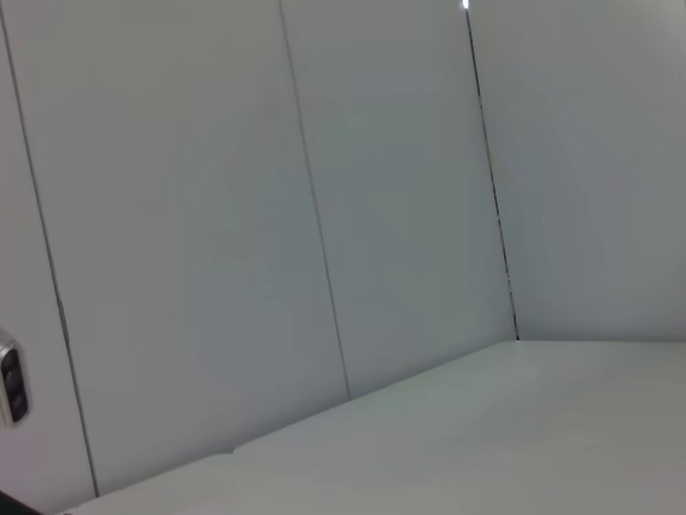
### Tell me how far into the scene the pale panelled wall at (328, 182) sits, measured from the camera. I need it in inches.
around 43.7 inches

### What is the depth value of the point at (557, 251) in inches?
around 48.3 inches

### Find the distance between the point at (355, 22) and the camera. I need it in inches.
around 45.7 inches

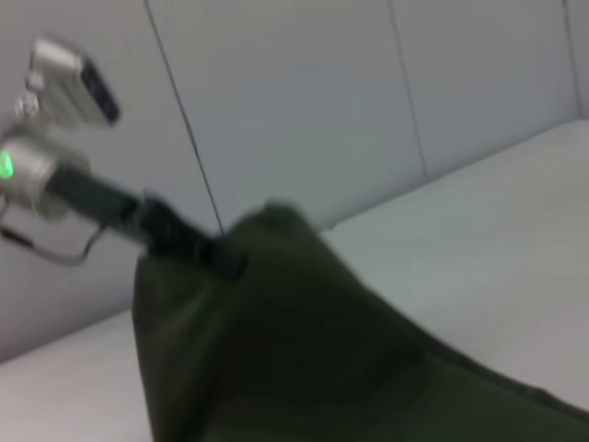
### Tell me how far into the scene the point at (383, 352) sits, measured from the camera. I need it in inches.
around 16.8 inches

### What is the depth value of the point at (227, 45) in inches?
around 31.3 inches

### Find the distance between the point at (132, 395) and the camera. I need it in inches.
around 20.8 inches

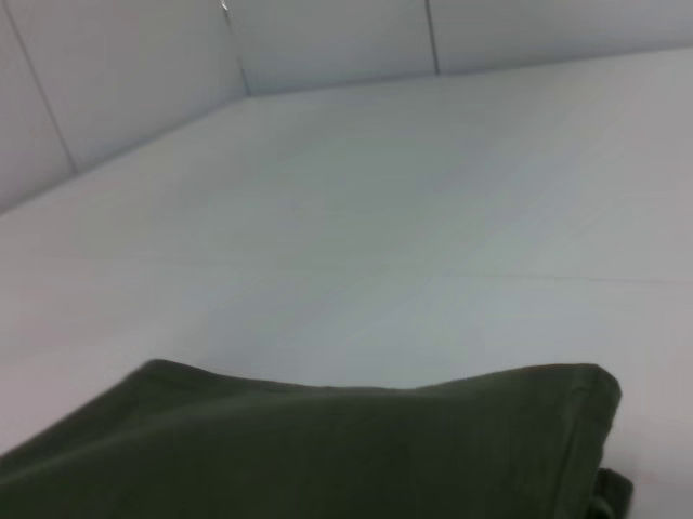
### Tell me how far into the scene the point at (37, 101) sits, measured from the camera. I need it in inches.
around 35.3 inches

### What is the depth value of the point at (389, 64) in inches?
around 40.6 inches

### Find the distance between the point at (257, 252) and the camera. I need it in inches.
around 21.0 inches

